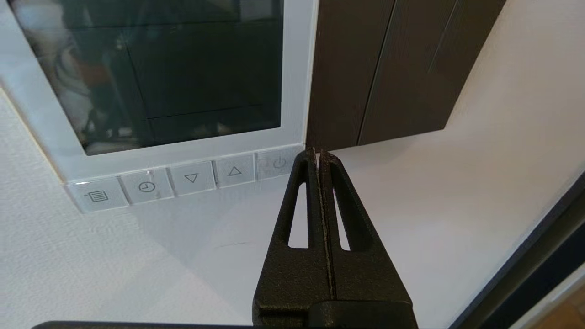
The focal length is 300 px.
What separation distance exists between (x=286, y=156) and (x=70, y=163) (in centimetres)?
7.6

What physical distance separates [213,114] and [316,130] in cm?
4.6

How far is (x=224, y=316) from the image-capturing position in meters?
0.218

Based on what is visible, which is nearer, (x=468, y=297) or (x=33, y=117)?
(x=33, y=117)

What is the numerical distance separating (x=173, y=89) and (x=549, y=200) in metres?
0.386

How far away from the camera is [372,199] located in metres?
0.199

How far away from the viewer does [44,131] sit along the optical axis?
0.086m

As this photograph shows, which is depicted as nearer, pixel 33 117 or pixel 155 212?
pixel 33 117

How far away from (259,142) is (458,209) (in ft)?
0.688

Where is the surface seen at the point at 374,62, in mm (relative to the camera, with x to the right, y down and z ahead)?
(33, -43, 119)

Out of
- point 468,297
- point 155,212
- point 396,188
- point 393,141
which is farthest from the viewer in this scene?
point 468,297

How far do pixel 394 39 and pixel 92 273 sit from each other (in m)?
0.181

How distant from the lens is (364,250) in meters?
0.088

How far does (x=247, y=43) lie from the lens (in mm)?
91

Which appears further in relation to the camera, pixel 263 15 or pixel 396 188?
pixel 396 188

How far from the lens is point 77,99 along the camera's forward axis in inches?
3.27

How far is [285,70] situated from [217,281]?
147 mm

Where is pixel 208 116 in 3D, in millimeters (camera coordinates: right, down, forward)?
(-29, -18, 101)

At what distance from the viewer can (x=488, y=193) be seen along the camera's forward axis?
25.4 centimetres

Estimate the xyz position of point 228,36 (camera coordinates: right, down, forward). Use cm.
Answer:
(-1.9, -4.0, 8.8)

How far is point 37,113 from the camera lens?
3.24 inches

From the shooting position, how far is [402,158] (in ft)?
0.600

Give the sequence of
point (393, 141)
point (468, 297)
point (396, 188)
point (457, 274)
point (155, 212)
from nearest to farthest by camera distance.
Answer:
point (155, 212) → point (393, 141) → point (396, 188) → point (457, 274) → point (468, 297)
